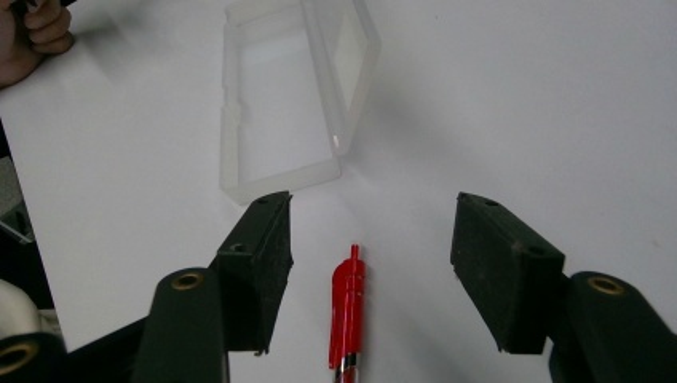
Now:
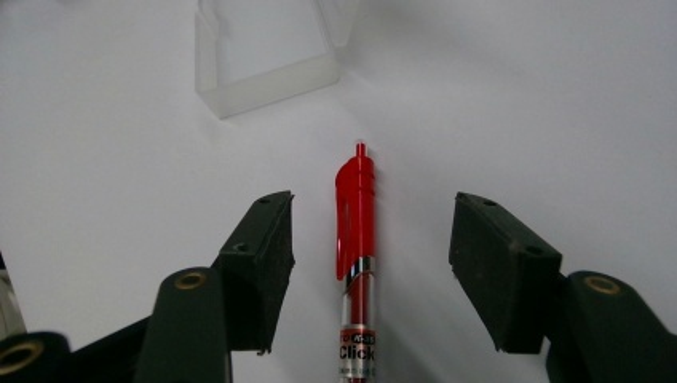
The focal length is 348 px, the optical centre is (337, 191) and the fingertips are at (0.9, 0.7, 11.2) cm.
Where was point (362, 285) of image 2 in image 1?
[348, 380]
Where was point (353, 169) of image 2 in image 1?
[347, 271]
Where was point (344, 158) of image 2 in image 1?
[339, 258]
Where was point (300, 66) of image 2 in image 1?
[308, 169]
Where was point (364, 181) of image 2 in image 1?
[356, 282]
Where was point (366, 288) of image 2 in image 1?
[351, 381]
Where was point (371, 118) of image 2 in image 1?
[367, 217]
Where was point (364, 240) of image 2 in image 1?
[353, 338]
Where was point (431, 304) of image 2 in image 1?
out of view
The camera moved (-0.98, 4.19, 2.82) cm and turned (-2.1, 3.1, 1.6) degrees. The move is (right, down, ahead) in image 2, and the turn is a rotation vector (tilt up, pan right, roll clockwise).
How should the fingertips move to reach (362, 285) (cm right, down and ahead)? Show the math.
In image 1: (348, 380)
Lens distortion: small
With the camera's turn undone = (348, 380) rotated by (2.1, -3.1, -1.6) degrees = (334, 364)
Disparity in y = 364 - 285 = 79 px
Pixels from centre = 364 - 191 = 173 px
Depth = (focal length * move down - pixels from centre * move ahead) / disparity = (348 * 4.19 - 173 * 2.82) / 79 = (1458.12 - 487.86) / 79 = 970.26 / 79 = 12.3 cm
Right of the camera = (x - centre x) * depth / focal length = (362 - 337) * 12.3 / 348 = 0.9 cm
Down from the camera = (y - centre y) * depth / focal length = (285 - 191) * 12.3 / 348 = 3.3 cm
Offset = (right, down, depth) - fingertips = (0.9, 3.3, 12.3) - (0.9, 0.7, 11.2) = (0.0, 2.6, 1.1) cm
Would the fingertips close on that exact spot? no
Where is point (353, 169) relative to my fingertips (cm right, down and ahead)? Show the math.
In image 1: (347, 271)
Lens distortion: small
With the camera's turn undone = (347, 271) rotated by (2.1, -3.1, -1.6) degrees = (330, 258)
Disparity in y = 258 - 169 = 89 px
Pixels from centre = 258 - 191 = 67 px
Depth = (focal length * move down - pixels from centre * move ahead) / disparity = (348 * 4.19 - 67 * 2.82) / 89 = (1458.12 - 188.94) / 89 = 1269.18 / 89 = 14.3 cm
Right of the camera = (x - centre x) * depth / focal length = (353 - 337) * 14.3 / 348 = 0.7 cm
Down from the camera = (y - centre y) * depth / focal length = (169 - 191) * 14.3 / 348 = -0.9 cm
Offset = (right, down, depth) - fingertips = (0.7, -0.9, 14.3) - (0.9, 0.7, 11.2) = (-0.2, -1.6, 3.1) cm
Would the fingertips close on that exact spot? no
